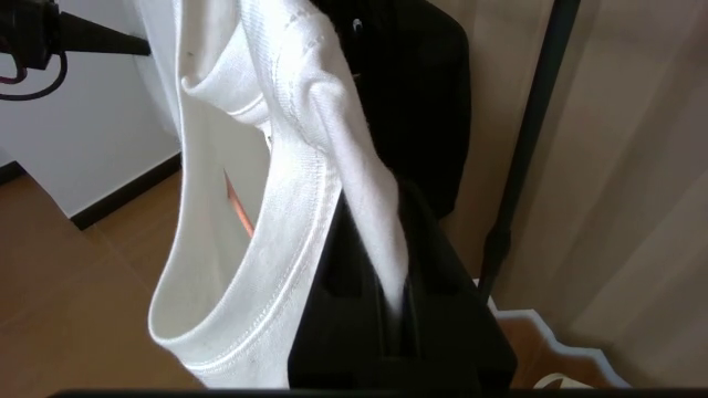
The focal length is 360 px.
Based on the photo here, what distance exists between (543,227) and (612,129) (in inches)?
12.08

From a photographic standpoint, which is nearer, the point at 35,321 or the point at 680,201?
the point at 680,201

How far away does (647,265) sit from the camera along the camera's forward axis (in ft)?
2.53

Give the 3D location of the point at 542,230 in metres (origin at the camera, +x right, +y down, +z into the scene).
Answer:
(0.496, 0.078, 0.926)

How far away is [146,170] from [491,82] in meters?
1.73

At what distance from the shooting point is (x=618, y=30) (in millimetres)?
569

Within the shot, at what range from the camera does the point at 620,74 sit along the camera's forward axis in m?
0.61

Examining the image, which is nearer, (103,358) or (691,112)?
(691,112)

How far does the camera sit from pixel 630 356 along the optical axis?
0.98 m

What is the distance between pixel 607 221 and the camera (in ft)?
2.65

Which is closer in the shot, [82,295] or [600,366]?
[600,366]

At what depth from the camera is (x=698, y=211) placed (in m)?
0.63

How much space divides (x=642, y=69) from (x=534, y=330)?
92.2 centimetres

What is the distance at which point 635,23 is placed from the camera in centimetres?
55.5

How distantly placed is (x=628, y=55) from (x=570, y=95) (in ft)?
0.34

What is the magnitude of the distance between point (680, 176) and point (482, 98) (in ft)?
1.27

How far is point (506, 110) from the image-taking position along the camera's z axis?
0.78 m

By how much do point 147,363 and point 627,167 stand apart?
1.55 metres

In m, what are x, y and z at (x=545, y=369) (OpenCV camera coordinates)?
(0.608, 0.534, 1.112)

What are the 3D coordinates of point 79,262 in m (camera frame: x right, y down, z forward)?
(-1.255, 0.283, 1.604)

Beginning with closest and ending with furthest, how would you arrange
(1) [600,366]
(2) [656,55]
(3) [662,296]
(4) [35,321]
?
1. (2) [656,55]
2. (3) [662,296]
3. (1) [600,366]
4. (4) [35,321]

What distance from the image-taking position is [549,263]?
1.02m

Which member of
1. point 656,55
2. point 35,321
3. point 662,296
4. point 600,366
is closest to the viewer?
point 656,55
